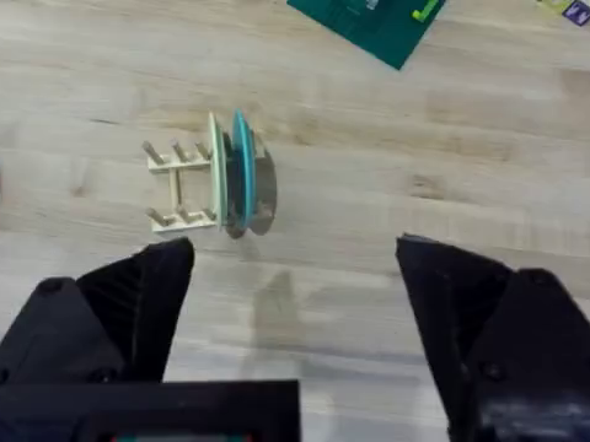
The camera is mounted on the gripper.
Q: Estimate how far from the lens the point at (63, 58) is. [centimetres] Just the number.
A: 51.9
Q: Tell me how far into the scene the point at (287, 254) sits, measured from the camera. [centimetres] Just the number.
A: 48.7
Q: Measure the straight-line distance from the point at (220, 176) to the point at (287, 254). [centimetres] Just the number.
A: 13.9
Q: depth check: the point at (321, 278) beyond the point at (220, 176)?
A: Yep.
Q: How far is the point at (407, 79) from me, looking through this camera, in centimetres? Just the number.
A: 53.1
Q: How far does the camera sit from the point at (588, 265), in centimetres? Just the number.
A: 49.7
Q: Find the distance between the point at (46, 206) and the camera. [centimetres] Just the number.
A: 48.6
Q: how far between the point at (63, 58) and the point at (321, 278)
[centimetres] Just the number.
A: 39.2
